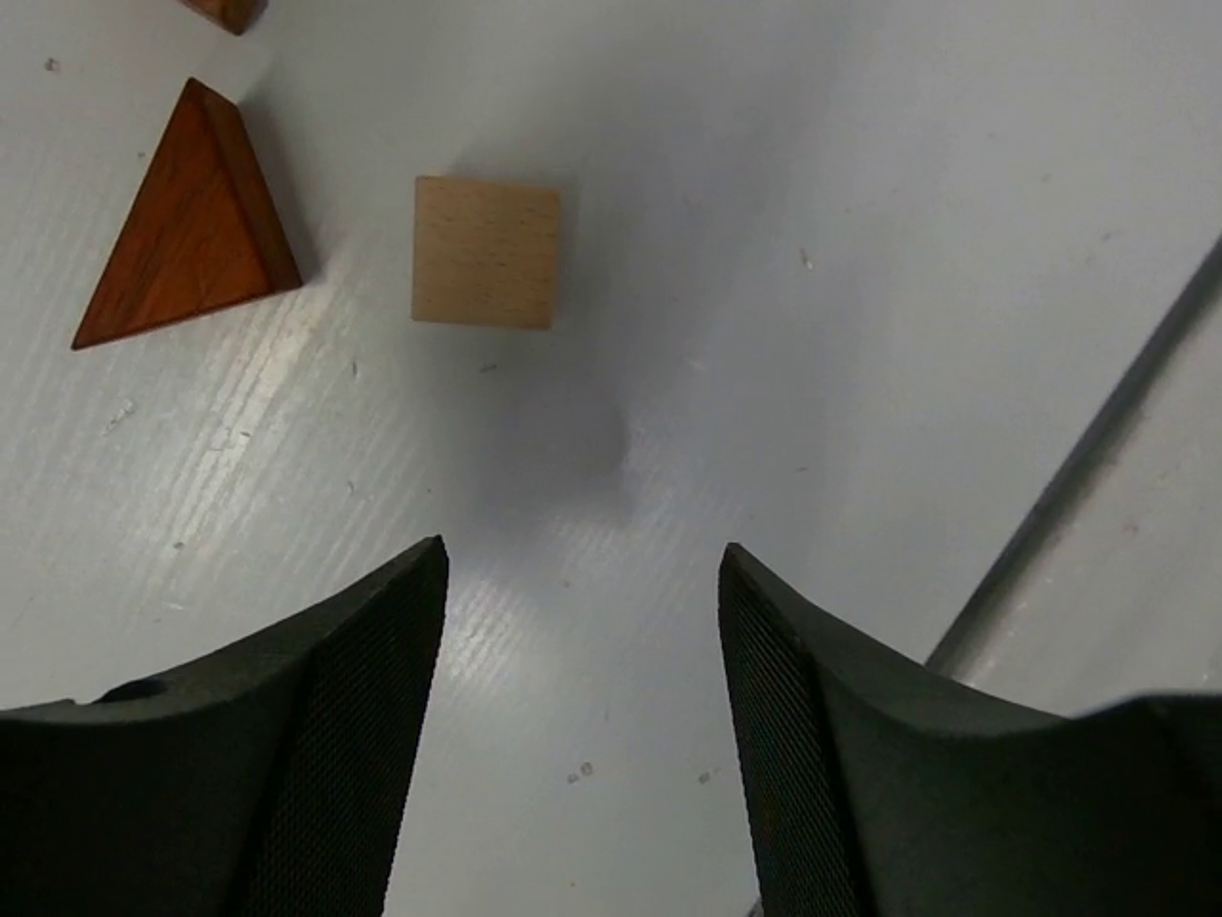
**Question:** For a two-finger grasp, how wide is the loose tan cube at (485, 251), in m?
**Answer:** 0.030 meters

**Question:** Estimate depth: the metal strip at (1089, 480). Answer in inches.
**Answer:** 9.1 inches

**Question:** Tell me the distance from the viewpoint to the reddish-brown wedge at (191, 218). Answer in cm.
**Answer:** 14.5 centimeters

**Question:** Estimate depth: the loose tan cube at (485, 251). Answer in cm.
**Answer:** 15.5 centimeters

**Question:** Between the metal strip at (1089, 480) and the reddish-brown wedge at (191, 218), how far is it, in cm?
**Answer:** 25.3 centimeters

